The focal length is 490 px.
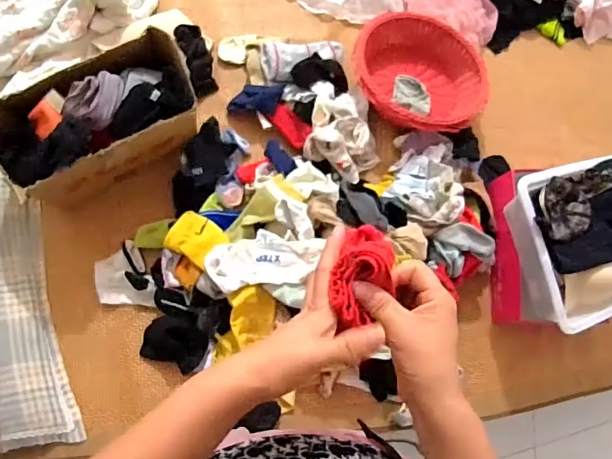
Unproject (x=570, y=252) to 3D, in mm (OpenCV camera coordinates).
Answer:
(440, 26, 723)

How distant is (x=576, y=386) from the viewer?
89.8 centimetres

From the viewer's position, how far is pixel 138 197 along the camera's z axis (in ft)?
2.82

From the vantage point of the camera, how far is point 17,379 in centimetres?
72.1

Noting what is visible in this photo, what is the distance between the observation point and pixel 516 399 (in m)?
0.89

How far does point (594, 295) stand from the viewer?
0.75 meters

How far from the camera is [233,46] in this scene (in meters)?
0.96

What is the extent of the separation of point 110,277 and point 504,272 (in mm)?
750

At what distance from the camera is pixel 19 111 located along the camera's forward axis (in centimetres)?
69.2

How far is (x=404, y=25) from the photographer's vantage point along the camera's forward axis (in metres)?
0.94

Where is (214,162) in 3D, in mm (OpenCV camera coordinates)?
(-167, -125, 879)

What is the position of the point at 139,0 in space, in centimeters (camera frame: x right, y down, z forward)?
(-35.2, -51.0, 92.8)

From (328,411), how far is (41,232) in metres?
0.64

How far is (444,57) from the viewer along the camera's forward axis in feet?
3.19
